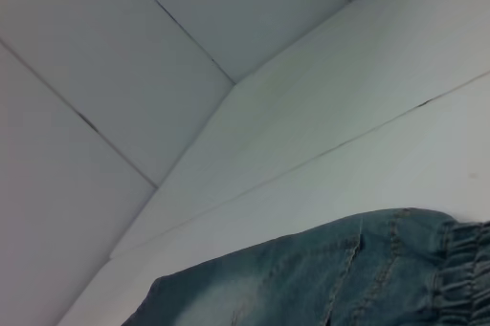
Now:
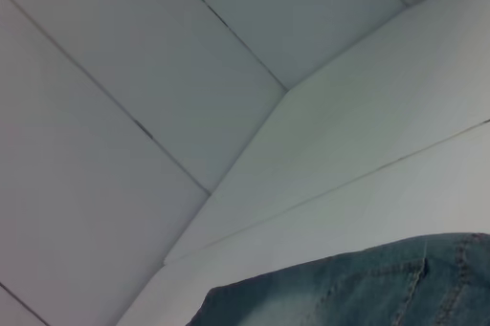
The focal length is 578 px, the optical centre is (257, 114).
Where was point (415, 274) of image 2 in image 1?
[352, 250]
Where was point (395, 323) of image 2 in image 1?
[332, 297]
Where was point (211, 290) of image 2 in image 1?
[156, 279]
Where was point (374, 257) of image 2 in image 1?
[314, 237]
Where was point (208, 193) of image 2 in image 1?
[155, 187]
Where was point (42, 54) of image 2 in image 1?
out of view
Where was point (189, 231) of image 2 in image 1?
[135, 225]
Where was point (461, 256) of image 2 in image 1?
[393, 230]
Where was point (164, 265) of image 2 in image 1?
[109, 259]
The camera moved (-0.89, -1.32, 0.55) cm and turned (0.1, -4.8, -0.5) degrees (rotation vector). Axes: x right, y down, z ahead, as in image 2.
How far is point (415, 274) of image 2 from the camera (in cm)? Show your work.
Match in image 1: (352, 250)
Lens distortion: small
Corrected for the turn = (352, 250) rotated by (-0.1, 4.8, 0.5) degrees = (401, 255)
Disparity in y = 255 - 274 = -19 px
Pixels from centre = 255 - 114 = 141 px
Depth = (focal length × move down - pixels from centre × move ahead) / disparity = (578 × (-1.32) - 141 × 0.55) / (-19) = (-762.96 - 77.55) / (-19) = -840.51 / (-19) = 44.2 cm
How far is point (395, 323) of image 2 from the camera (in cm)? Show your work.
Match in image 1: (332, 297)
Lens distortion: small
Corrected for the turn = (332, 297) rotated by (-0.1, 4.8, 0.5) degrees = (380, 302)
Disparity in y = 302 - 323 = -21 px
Pixels from centre = 302 - 114 = 188 px
Depth = (focal length × move down - pixels from centre × move ahead) / disparity = (578 × (-1.32) - 188 × 0.55) / (-21) = (-762.96 - 103.4) / (-21) = -866.36 / (-21) = 41.3 cm
